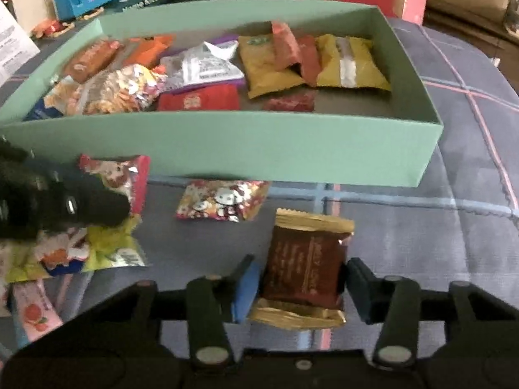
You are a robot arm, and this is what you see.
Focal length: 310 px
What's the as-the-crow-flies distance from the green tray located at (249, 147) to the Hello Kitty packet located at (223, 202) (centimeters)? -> 3.7 centimeters
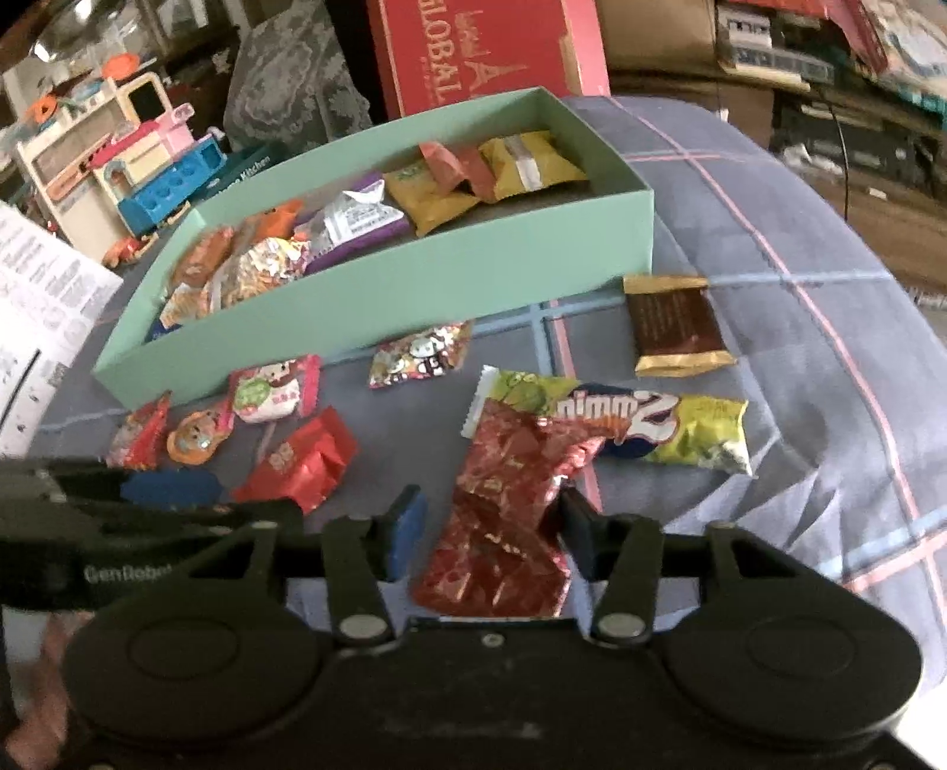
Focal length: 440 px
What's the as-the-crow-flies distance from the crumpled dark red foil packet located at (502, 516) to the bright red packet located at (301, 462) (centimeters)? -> 10.1 centimeters
